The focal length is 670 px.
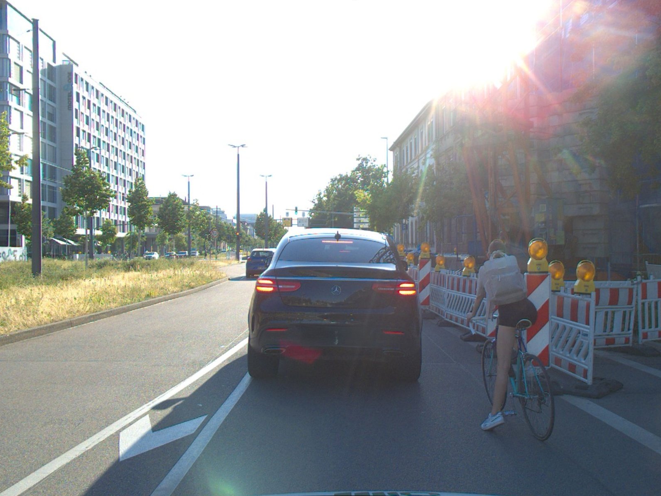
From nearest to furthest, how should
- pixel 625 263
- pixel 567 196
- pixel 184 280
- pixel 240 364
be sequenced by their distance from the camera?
pixel 240 364, pixel 567 196, pixel 625 263, pixel 184 280

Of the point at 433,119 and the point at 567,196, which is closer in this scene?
the point at 567,196

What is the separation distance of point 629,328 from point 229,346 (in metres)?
7.04

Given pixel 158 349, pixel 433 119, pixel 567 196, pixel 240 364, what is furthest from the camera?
pixel 433 119

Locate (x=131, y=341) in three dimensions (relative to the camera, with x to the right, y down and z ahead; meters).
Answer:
(-3.16, 1.41, 10.71)

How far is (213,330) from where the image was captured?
12.2m

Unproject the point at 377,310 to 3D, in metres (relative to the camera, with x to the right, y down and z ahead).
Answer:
(0.49, 0.62, 6.91)

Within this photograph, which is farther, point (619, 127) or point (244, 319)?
point (244, 319)

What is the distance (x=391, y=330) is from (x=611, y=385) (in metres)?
2.62

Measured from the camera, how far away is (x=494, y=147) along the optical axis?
16.0 metres

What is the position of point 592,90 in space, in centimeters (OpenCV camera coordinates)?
(493, -282, 1240)

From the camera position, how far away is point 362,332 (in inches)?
273

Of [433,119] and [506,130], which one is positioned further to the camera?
[433,119]

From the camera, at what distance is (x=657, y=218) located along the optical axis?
757 inches

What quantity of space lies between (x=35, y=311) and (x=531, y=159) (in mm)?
10871

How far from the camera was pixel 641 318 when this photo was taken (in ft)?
37.0

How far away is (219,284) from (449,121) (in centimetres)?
2604

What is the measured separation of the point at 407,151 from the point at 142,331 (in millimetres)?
55308

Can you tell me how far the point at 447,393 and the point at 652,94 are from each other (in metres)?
8.02

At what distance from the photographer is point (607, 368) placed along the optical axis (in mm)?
8780

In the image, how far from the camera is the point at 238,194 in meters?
73.8

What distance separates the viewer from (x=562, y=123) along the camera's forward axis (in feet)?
54.5

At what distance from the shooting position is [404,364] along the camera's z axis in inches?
301
